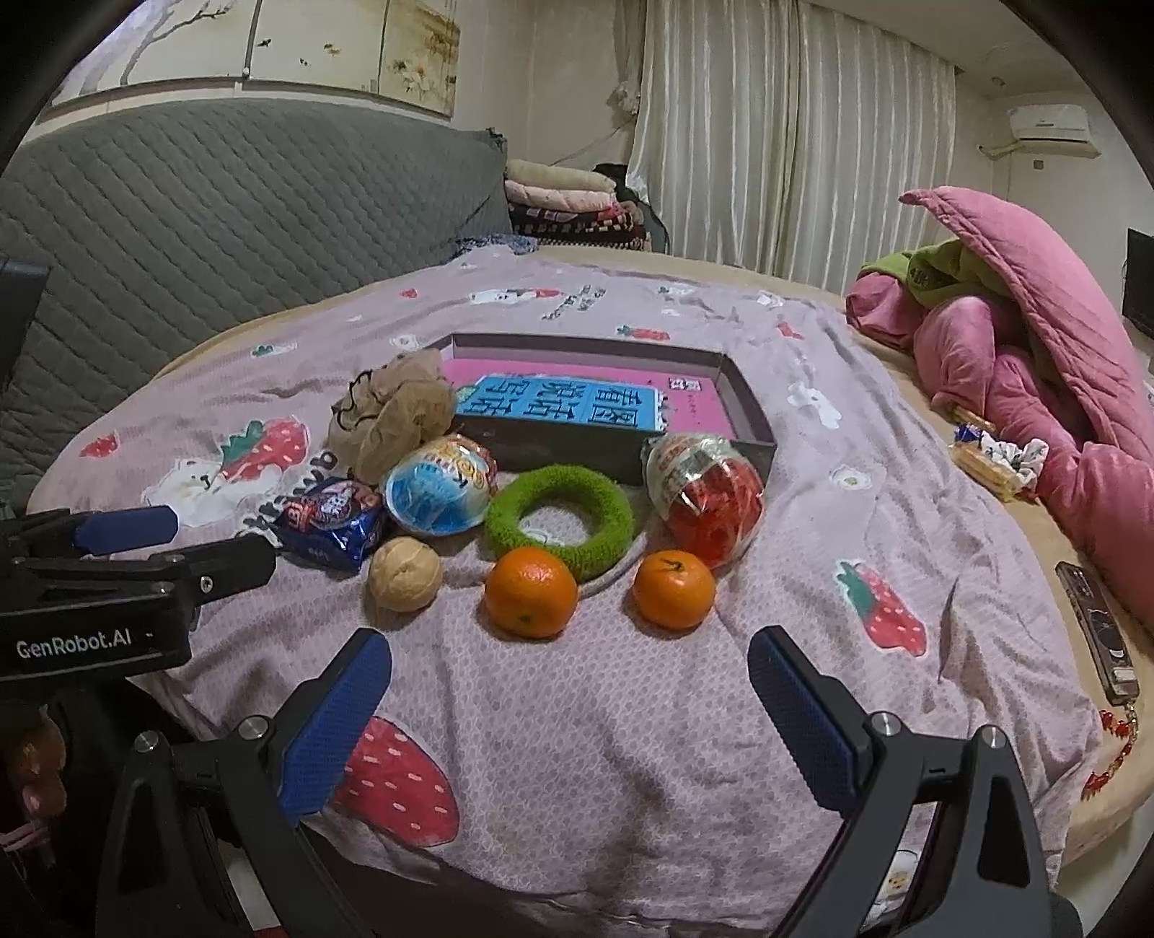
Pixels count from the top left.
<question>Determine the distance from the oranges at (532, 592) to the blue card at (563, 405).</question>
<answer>217 mm</answer>
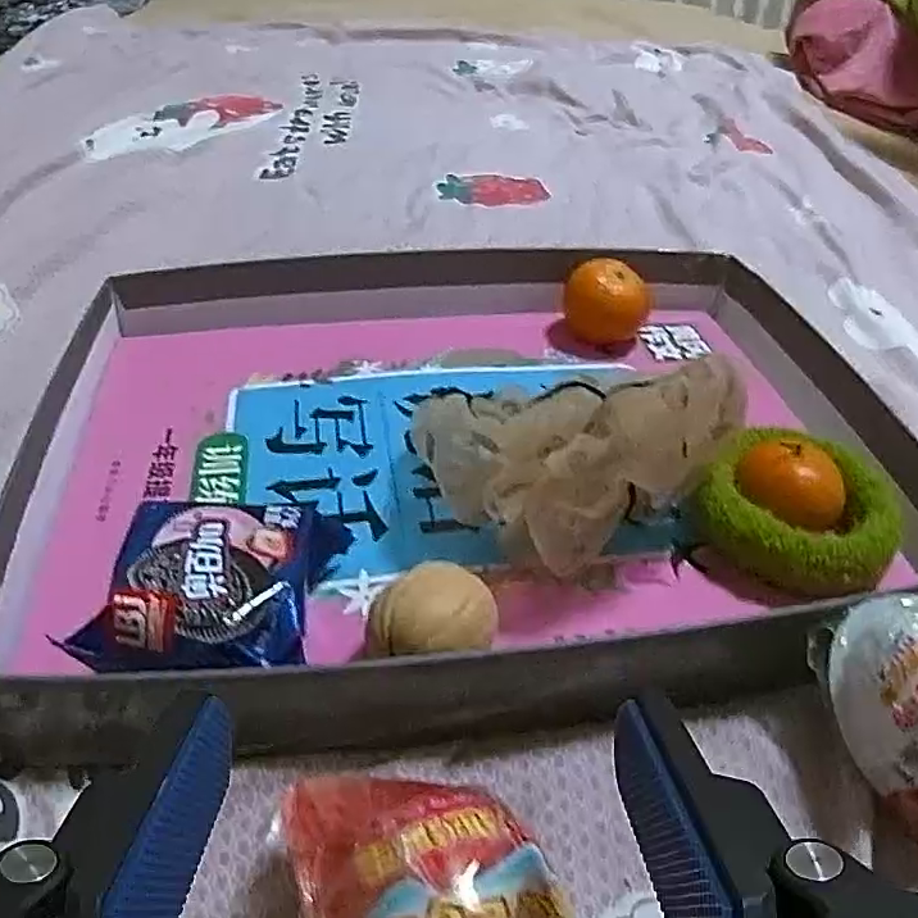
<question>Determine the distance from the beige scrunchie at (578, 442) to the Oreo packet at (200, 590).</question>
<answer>106 mm</answer>
